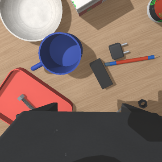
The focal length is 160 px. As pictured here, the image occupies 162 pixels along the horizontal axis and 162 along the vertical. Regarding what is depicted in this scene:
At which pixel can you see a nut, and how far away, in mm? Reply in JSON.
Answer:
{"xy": [143, 106], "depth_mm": 403}

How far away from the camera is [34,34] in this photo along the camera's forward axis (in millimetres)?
356

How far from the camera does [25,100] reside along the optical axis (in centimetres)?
40.7

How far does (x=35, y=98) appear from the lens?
0.413 m

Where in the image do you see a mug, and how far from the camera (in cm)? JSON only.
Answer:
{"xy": [59, 53], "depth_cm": 37.7}

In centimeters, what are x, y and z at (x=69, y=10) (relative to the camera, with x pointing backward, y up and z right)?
(-35.1, 16.4, -2.7)

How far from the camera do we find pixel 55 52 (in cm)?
37.6

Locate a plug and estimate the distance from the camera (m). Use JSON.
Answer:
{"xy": [117, 50], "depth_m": 0.349}

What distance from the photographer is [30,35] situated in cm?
35.2

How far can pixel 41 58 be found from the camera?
0.312 m

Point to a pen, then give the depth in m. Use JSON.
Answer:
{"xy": [131, 60], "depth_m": 0.368}

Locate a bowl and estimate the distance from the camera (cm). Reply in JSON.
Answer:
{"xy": [30, 7], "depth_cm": 35.0}

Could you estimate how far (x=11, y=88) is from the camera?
1.339 feet

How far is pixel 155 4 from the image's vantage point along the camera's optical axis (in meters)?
0.295

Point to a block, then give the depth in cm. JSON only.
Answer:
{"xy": [101, 73], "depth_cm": 35.9}
